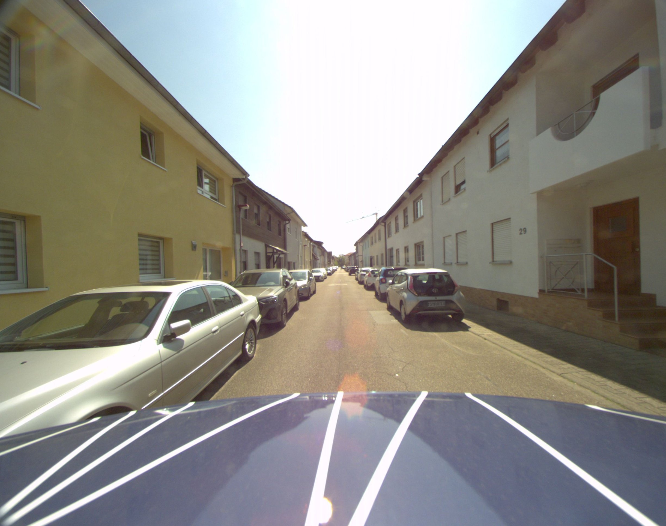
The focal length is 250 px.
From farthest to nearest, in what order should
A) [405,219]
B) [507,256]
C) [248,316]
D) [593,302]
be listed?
1. [405,219]
2. [507,256]
3. [593,302]
4. [248,316]

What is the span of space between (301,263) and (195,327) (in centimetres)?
2669

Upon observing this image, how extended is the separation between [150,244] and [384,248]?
72.1ft

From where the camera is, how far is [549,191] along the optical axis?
5.29m

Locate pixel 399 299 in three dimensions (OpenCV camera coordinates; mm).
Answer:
(1921, 1032, 7002)

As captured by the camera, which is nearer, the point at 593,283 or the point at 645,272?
the point at 645,272

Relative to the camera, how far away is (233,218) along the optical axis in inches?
434

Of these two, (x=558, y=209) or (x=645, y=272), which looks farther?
(x=558, y=209)

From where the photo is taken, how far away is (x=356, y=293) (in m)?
15.3

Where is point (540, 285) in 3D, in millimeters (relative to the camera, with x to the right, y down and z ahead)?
(5050, 541, 5865)

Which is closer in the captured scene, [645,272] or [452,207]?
[645,272]

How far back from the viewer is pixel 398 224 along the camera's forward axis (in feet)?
68.6

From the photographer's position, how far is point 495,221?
24.7ft

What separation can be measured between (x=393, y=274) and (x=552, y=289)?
5.96 m

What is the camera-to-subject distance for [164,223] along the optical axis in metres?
6.88

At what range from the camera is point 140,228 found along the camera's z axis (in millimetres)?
6083

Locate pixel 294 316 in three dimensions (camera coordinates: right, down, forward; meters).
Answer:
(-1.37, 1.90, 8.91)

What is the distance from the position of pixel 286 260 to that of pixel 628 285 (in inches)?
789

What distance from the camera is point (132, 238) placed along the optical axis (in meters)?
5.83

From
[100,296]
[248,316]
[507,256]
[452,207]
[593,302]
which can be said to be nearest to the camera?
[248,316]

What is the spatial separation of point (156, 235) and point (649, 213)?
35.5ft

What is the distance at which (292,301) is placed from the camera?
8.36 metres

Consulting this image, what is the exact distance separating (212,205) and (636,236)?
38.6 feet
